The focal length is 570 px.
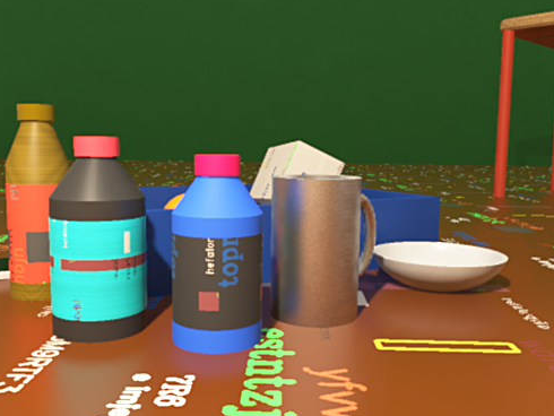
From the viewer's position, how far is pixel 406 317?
0.451 meters

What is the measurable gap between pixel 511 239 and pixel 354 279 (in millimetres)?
497

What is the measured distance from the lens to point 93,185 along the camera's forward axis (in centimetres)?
37.6

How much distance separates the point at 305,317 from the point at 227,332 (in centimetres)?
7.7

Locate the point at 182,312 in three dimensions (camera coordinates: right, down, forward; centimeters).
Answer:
(-6.1, 6.7, 37.0)

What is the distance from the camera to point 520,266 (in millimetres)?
652

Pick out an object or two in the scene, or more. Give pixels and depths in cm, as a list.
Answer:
- bottle (97, 248): 37.5 cm
- mug (318, 248): 41.5 cm

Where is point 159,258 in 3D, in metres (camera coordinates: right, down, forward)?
(-0.101, 0.044, 0.496)

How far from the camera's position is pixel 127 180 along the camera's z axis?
39.4cm

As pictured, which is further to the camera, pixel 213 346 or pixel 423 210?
pixel 423 210

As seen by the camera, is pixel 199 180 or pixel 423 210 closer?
pixel 199 180

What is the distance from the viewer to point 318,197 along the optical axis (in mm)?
411

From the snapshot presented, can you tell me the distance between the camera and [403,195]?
694 millimetres

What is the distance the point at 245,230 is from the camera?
364mm

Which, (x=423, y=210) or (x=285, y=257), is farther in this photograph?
(x=423, y=210)

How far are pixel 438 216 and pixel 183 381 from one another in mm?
424

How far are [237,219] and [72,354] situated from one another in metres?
0.134

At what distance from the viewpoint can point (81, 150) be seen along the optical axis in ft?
1.264
